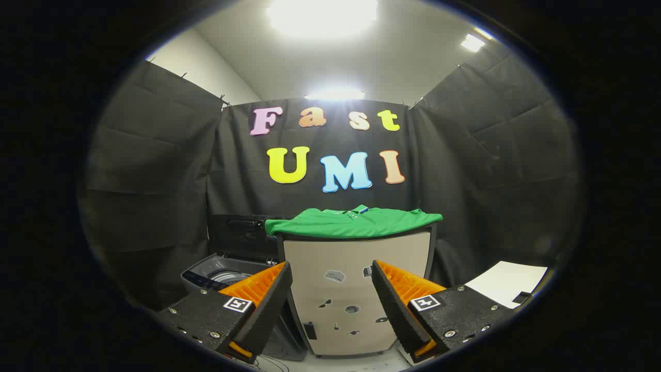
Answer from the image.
Q1. Camera distance of the point at (437, 171)? Reply in plain English.
A1. 1003 millimetres, roughly.

Q2. Camera distance of the point at (332, 113)? Reply in plain English.
A2. 1276 millimetres, roughly.

Q3. Camera distance of the point at (277, 122)? Reply in plain English.
A3. 1215 millimetres, roughly.

Q4. Camera distance of the point at (425, 124)? Reply in plain English.
A4. 1087 millimetres, roughly.

Q5. Camera distance of the point at (240, 175)? Reply in plain English.
A5. 1067 millimetres, roughly.

Q6. Camera distance of the point at (204, 176)? Reply in plain English.
A6. 935 millimetres, roughly.

